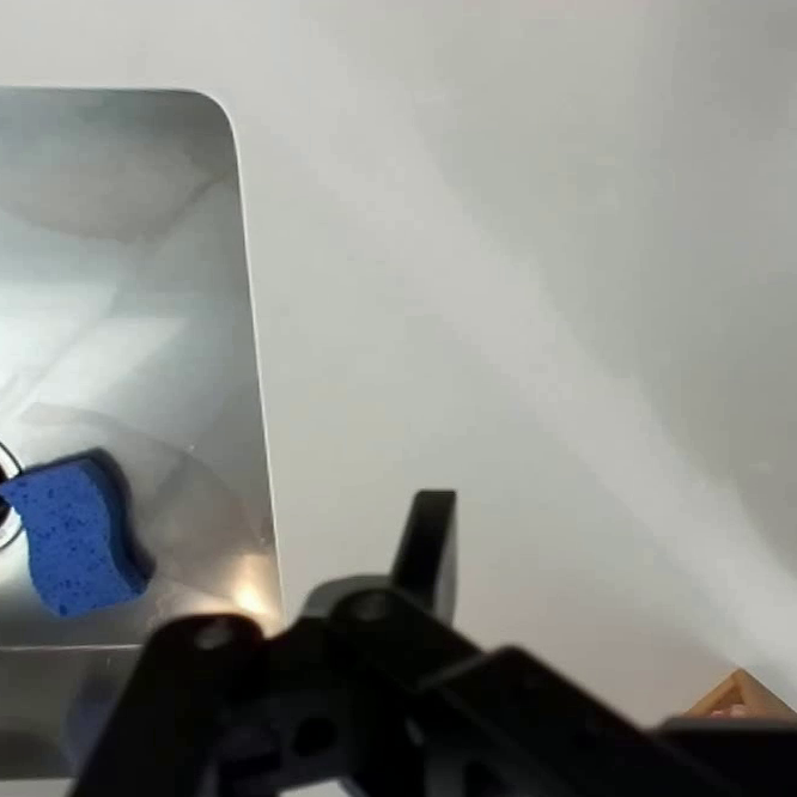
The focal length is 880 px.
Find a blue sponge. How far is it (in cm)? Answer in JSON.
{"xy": [74, 540], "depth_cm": 50.2}
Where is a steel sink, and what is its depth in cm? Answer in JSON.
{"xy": [113, 265], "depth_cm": 44.3}
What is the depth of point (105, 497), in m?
0.49
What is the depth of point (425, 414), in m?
0.47
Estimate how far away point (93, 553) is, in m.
0.51
